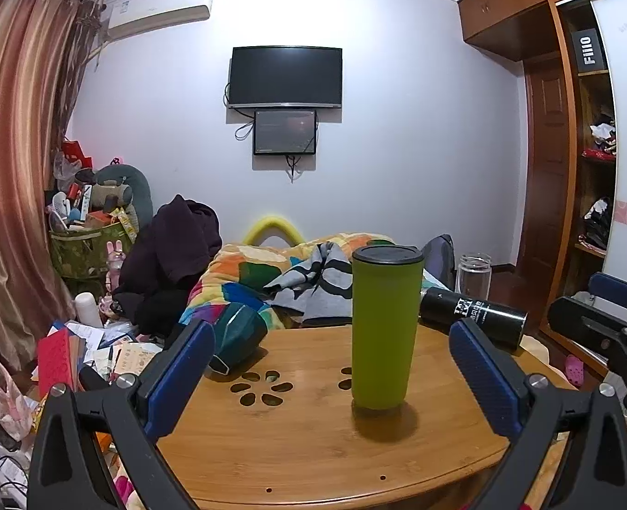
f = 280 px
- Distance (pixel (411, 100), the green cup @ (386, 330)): 201.0 cm.
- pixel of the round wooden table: (305, 454)
